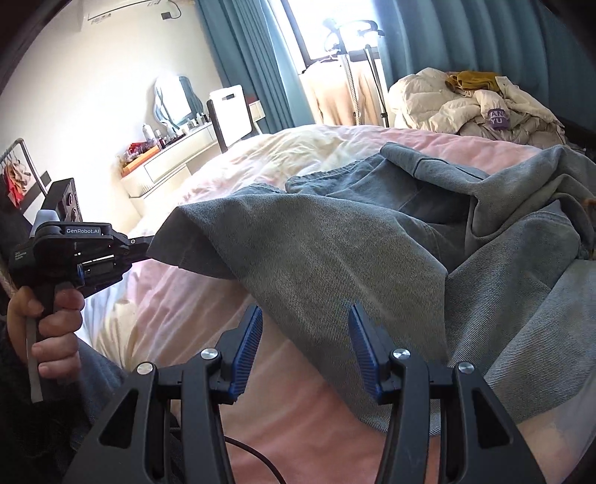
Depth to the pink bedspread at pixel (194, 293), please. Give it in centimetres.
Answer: It's about 26.4 cm away.
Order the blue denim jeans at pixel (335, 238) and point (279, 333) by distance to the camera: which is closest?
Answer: The blue denim jeans at pixel (335, 238) is closer.
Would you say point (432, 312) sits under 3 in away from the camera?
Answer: no
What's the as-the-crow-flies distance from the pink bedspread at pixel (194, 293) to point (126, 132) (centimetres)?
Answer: roughly 152.2 cm
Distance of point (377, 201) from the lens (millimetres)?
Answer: The camera is 272 mm from point (377, 201).
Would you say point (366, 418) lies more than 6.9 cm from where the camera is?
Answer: yes
